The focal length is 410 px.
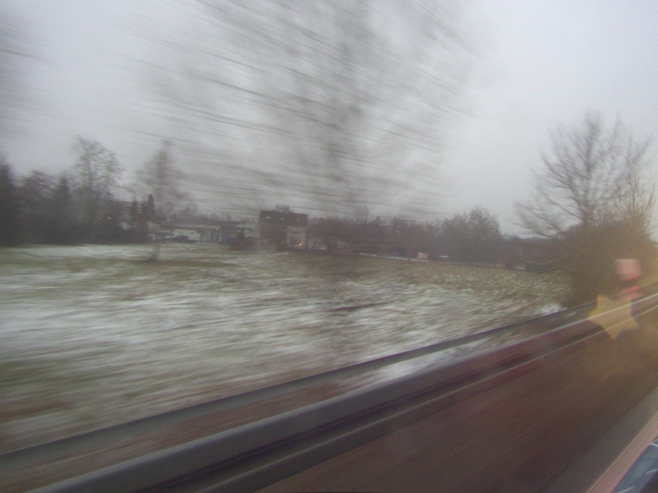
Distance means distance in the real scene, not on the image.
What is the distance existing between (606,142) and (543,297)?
16154 mm

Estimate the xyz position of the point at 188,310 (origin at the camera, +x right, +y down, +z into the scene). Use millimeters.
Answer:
(-6061, 2671, 17847)

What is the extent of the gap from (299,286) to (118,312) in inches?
496

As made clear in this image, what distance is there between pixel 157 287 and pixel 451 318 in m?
16.3

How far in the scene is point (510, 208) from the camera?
19663mm

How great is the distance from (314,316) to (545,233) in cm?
1045

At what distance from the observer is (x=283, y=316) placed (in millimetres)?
17756

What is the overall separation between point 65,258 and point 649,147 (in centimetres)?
4399

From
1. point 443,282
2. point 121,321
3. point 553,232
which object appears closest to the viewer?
point 121,321

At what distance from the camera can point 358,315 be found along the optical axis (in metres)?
18.9

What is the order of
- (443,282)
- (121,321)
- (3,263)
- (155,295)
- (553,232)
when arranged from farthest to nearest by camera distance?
(443,282) > (3,263) > (155,295) > (553,232) > (121,321)

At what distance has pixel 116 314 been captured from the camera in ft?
52.9

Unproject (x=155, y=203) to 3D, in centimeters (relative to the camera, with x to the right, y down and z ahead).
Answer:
(-174, -41, 411)

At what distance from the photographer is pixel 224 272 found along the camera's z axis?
27.4ft

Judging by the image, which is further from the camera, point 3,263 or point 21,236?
point 21,236

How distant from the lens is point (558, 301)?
97.3 ft

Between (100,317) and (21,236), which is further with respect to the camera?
(21,236)

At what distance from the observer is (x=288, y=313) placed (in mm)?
18608

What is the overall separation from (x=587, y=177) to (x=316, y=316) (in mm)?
14036

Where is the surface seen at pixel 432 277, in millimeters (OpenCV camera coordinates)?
(11910, 3413, 46873)

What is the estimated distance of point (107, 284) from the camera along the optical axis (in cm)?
2374

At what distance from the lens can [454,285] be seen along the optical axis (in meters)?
38.2

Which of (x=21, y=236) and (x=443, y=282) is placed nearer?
(x=443, y=282)
